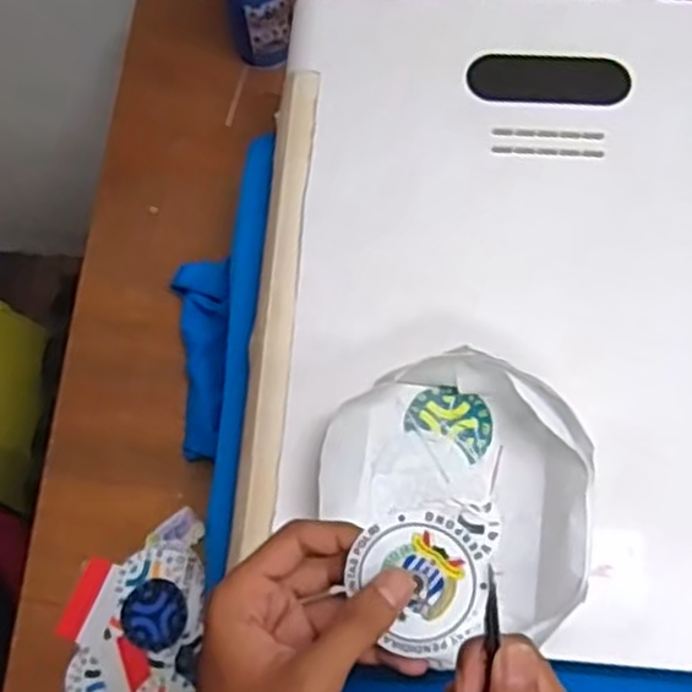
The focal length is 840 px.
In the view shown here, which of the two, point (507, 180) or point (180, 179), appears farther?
point (180, 179)

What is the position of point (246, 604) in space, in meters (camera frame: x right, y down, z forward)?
(-0.045, 0.118, 0.382)

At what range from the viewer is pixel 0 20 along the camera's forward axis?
1.69 metres

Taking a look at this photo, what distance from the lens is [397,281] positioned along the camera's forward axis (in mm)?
600

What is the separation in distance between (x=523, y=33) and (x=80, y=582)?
572 millimetres

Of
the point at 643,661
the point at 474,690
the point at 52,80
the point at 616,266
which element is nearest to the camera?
the point at 474,690

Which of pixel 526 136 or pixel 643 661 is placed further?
pixel 526 136

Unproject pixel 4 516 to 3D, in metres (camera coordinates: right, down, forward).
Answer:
(-0.410, 0.204, 1.002)

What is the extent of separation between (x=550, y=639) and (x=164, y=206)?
1.754ft

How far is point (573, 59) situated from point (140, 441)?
0.47 m

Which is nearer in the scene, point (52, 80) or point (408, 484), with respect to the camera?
point (408, 484)

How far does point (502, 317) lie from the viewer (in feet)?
1.93

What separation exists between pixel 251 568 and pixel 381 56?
1.444 ft

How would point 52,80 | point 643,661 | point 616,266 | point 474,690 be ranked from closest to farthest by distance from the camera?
point 474,690
point 643,661
point 616,266
point 52,80

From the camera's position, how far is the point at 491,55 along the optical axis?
2.180 ft

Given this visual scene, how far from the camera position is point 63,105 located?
6.043 feet

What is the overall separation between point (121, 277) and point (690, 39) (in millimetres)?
521

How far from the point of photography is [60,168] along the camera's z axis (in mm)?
1939

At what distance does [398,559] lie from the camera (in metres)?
0.38

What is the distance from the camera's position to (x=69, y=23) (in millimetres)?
1766

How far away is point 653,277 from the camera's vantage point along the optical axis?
0.59 metres

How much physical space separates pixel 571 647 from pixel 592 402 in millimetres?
158

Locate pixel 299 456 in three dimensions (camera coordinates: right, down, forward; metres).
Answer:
(-0.031, 0.074, 0.559)
